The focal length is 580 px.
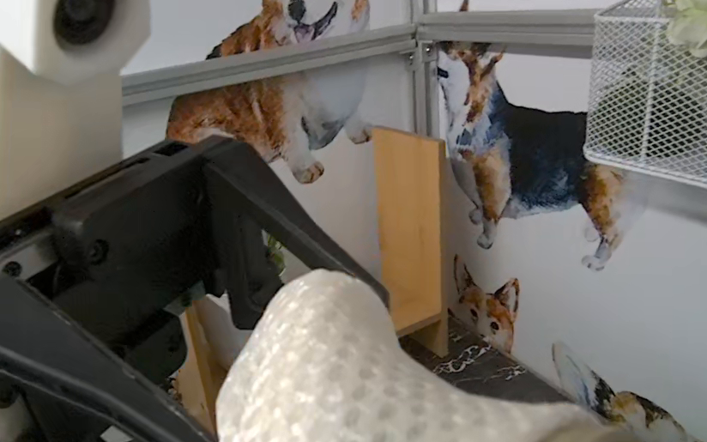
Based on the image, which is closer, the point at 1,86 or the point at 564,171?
the point at 1,86

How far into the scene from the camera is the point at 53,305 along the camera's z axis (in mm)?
151

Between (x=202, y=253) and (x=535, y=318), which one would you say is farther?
(x=535, y=318)

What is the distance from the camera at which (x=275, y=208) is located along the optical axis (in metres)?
0.20

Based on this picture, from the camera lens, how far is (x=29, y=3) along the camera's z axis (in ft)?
0.45

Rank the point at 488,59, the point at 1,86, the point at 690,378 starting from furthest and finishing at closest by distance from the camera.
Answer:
the point at 488,59
the point at 690,378
the point at 1,86

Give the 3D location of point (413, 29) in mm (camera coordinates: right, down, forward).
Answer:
(82, -248, 864)

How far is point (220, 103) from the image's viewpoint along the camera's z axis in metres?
0.77

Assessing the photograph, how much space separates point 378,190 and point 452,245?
162 millimetres

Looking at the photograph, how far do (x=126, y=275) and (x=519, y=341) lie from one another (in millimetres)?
759

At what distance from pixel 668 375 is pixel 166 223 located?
63.7 cm

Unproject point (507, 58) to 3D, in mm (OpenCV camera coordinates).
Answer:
(191, -186, 770)

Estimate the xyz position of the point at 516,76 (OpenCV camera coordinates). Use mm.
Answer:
(201, -163, 762)

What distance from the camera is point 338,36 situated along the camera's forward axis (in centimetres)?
81.7

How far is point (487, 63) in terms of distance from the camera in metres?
0.80

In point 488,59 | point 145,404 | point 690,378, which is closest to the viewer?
point 145,404

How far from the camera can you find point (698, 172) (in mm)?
451

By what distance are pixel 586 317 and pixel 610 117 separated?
0.32m

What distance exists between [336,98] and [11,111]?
0.70 meters

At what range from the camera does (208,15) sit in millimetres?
734

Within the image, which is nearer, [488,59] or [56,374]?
[56,374]

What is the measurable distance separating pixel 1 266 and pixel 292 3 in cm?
67.9

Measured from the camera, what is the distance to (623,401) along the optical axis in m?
0.71
